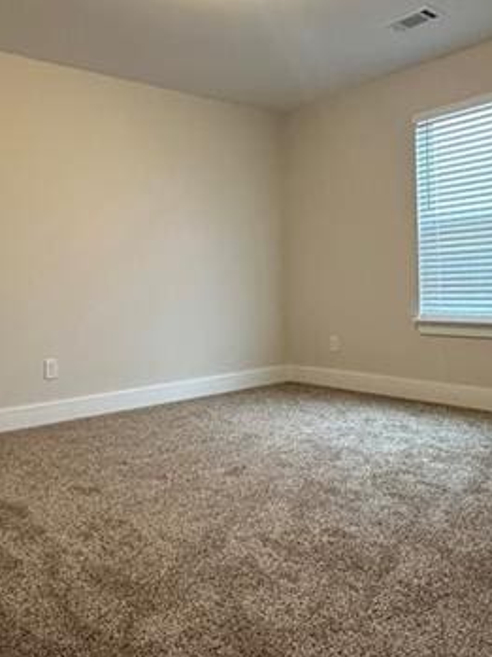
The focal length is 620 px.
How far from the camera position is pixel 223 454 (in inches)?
125

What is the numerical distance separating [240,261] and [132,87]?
5.29ft

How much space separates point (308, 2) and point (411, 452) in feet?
7.93

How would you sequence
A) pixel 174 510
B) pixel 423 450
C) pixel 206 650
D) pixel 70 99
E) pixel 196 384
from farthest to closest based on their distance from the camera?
1. pixel 196 384
2. pixel 70 99
3. pixel 423 450
4. pixel 174 510
5. pixel 206 650

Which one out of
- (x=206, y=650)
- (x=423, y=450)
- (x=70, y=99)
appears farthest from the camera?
(x=70, y=99)

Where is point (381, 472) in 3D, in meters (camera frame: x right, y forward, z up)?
(0.60, 2.84, -0.64)

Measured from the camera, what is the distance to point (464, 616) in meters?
1.63

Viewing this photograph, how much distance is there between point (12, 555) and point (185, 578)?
61 centimetres

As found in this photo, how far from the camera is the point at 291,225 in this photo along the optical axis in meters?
5.34

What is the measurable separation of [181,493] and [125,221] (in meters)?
2.39

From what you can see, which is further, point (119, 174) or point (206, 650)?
point (119, 174)

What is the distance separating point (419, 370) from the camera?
454cm

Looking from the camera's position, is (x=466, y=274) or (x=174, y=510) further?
(x=466, y=274)

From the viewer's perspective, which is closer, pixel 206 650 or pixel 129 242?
pixel 206 650

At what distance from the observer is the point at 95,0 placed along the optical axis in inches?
123

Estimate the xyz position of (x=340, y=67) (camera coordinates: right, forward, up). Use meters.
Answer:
(0.65, 4.30, 1.85)

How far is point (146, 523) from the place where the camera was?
225 centimetres

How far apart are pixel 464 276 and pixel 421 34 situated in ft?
5.15

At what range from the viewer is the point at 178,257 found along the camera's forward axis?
4.70m

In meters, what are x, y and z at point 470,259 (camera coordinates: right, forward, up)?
(1.48, 4.19, 0.47)

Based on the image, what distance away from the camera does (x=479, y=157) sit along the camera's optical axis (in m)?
4.07

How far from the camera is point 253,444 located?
3355 mm

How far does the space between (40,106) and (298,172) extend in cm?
224
